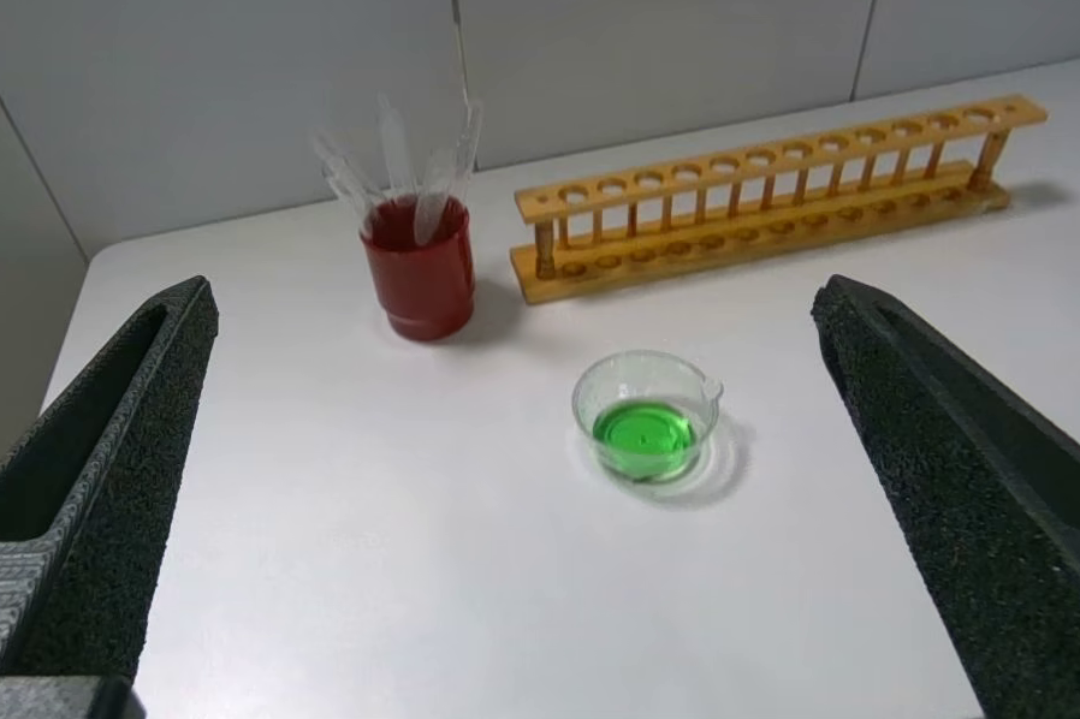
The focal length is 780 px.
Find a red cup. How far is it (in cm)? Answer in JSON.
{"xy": [422, 273], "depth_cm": 56.9}
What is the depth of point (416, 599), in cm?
44.1
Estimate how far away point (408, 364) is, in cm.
58.1
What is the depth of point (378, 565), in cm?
46.1
